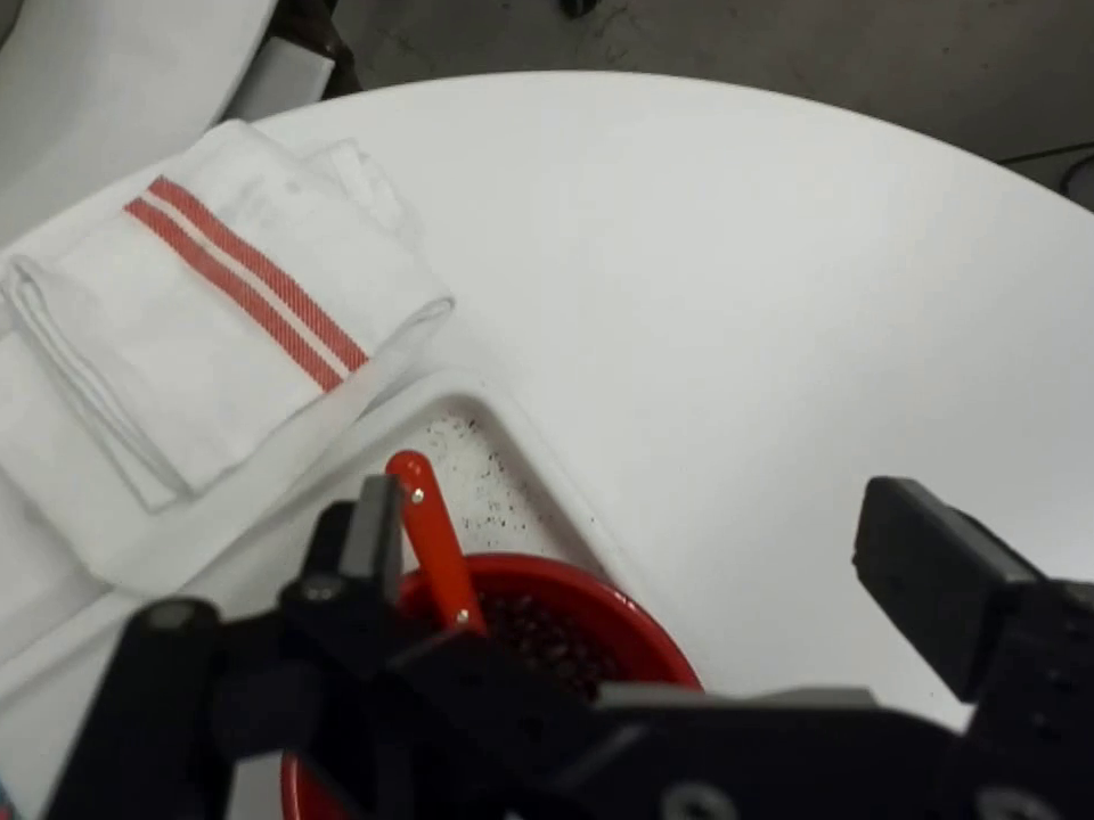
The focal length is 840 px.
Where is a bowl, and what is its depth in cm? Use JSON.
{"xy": [566, 590], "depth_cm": 32.9}
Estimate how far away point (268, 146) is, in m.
0.389
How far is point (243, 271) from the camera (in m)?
0.366
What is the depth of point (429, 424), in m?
0.385
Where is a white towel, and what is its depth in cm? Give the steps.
Position in the image: (237, 309)
Edge pixels: (23, 491), (377, 171)
Apparent size = sqrt((377 - 23)**2 + (491 - 171)**2) = 477 px
Real size ~ 20.8 cm
Depth = focal length * real size / apparent size = 840 * 20.8 / 477 = 36.6 cm
